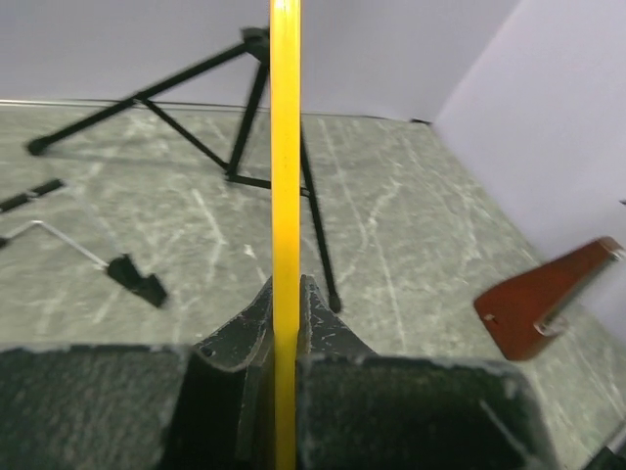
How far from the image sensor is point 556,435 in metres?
0.506

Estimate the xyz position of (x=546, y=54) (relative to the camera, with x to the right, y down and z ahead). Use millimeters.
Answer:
(469, -366, 757)

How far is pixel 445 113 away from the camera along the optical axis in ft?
3.170

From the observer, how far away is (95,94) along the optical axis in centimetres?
58.2

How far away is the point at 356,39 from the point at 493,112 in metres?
0.370

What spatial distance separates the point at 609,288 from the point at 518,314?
32.1 cm

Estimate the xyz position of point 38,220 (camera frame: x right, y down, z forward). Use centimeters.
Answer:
(-30.6, -1.9, 42.5)

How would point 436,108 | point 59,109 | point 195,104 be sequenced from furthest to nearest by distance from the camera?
1. point 436,108
2. point 195,104
3. point 59,109

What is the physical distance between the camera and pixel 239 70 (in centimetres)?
66.5

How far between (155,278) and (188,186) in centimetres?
18.0

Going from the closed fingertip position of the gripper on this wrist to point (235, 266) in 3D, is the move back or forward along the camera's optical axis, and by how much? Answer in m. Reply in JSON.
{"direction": "forward", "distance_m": 0.338}

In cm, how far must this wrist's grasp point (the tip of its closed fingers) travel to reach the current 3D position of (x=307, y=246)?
40.6

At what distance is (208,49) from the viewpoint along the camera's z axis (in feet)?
2.011

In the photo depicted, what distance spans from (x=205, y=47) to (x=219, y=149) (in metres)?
0.164

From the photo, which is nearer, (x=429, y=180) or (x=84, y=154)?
(x=84, y=154)

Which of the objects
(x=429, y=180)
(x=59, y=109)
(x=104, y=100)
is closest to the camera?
(x=59, y=109)

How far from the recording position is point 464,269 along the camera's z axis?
65.6 centimetres

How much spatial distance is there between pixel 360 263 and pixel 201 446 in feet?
1.766

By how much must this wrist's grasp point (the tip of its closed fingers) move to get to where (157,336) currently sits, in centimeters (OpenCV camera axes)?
(-15.4, 8.5, 24.8)

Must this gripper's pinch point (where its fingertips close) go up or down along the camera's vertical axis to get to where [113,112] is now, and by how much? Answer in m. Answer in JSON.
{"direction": "up", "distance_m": 0.166}

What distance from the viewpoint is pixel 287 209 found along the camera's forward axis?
0.271 ft

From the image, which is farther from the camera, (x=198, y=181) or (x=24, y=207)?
(x=198, y=181)

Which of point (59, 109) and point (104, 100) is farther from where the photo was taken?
point (104, 100)

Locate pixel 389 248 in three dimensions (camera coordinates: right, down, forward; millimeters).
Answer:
(126, 17, 619)

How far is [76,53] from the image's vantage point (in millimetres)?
527

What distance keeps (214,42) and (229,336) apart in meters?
0.636

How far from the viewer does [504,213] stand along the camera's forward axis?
0.830 meters
